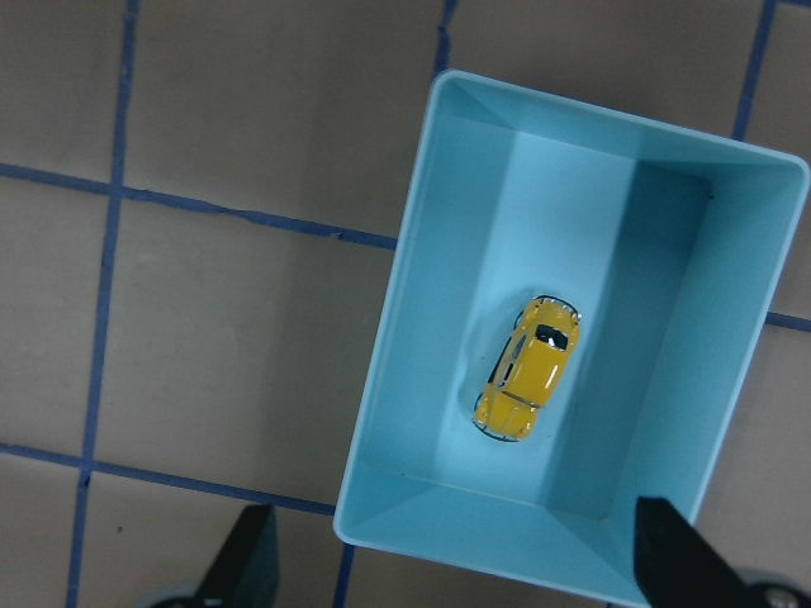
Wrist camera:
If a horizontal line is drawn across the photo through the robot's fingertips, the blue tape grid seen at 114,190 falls above it.
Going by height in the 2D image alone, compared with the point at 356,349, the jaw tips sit lower.
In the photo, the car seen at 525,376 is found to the right of the gripper.
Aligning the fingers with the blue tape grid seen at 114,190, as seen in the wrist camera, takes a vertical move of 11 cm up.
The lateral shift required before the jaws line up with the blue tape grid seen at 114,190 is 25 cm left.
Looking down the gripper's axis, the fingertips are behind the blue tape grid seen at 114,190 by 33 cm.
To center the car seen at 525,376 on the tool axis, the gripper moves 8 cm right and 3 cm down.
